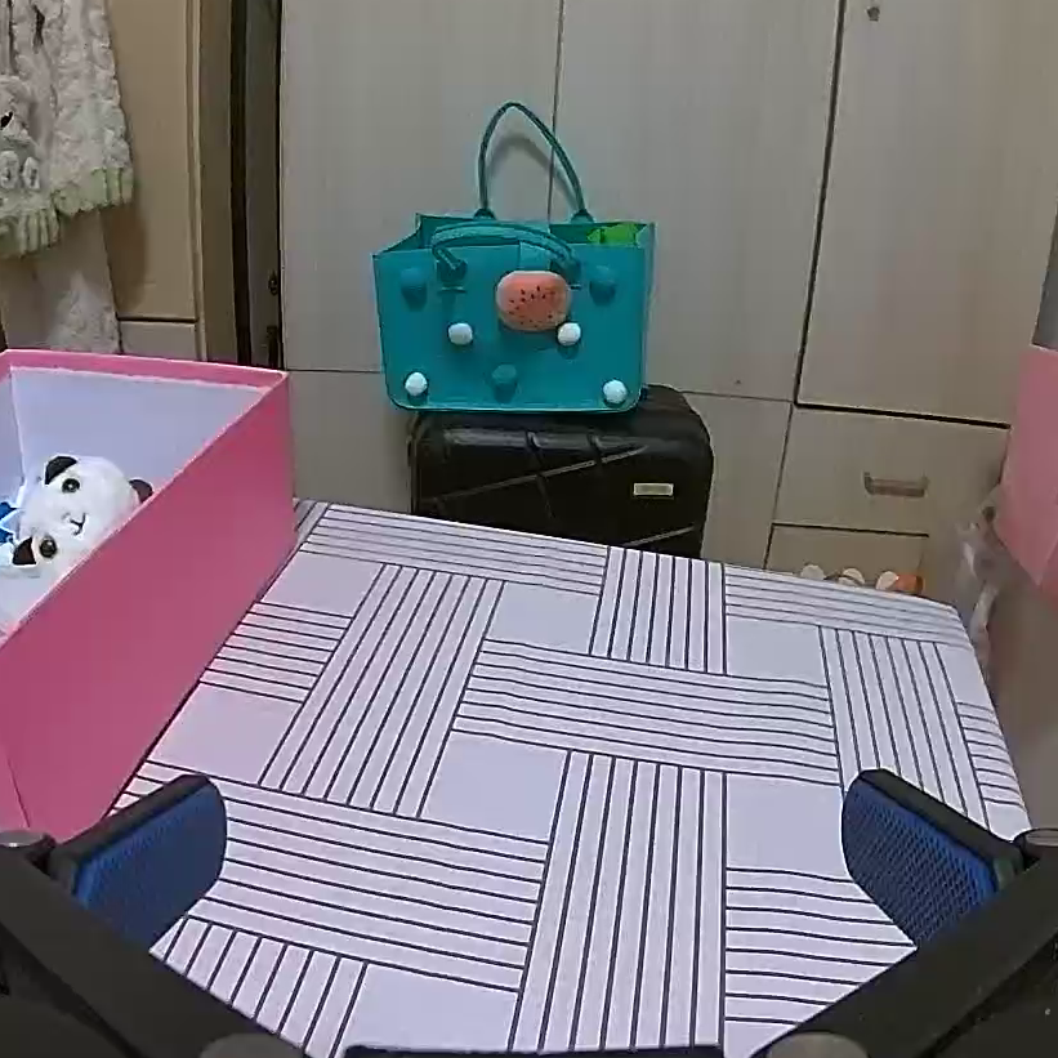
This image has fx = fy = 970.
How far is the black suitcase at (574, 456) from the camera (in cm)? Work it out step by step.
True size ≈ 34.7 cm
Edges: (411, 432), (711, 476)
Apparent size = sqrt((711 - 411)^2 + (476 - 432)^2) = 303 px
Distance from the camera = focal length * true size / apparent size = 970 * 34.7 / 303 = 111.1 cm
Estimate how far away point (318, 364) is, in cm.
126.0
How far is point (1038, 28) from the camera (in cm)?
98.8
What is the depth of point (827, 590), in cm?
56.5
